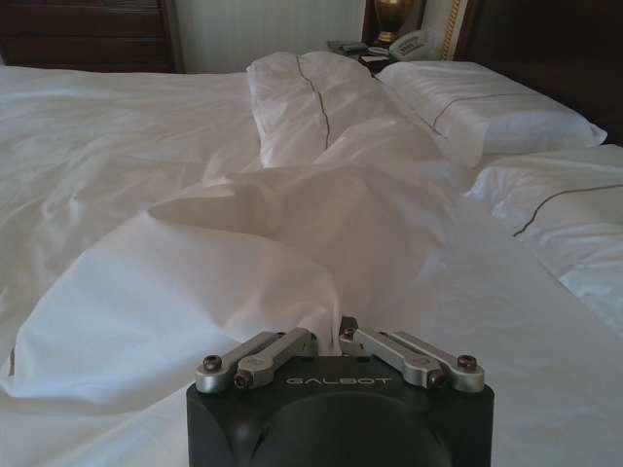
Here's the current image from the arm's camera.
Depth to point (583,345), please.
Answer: 56.9 cm
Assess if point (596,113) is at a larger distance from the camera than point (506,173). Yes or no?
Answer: yes
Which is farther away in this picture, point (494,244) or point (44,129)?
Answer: point (44,129)
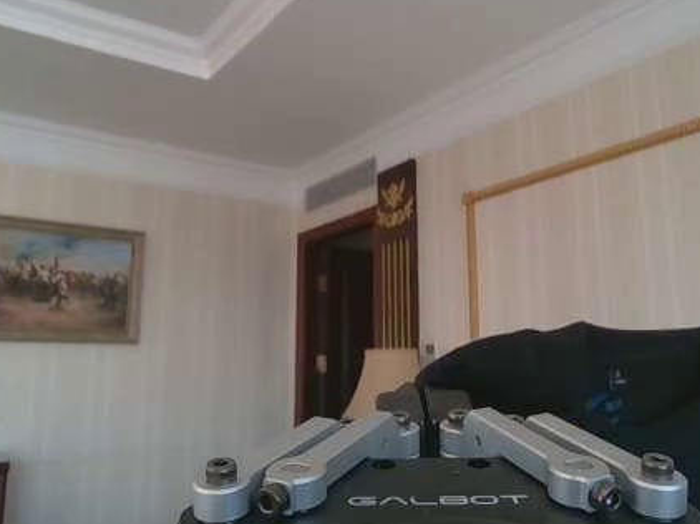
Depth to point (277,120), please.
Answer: 335.2 cm
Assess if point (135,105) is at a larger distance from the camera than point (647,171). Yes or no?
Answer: yes
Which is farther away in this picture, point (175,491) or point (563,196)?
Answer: point (175,491)
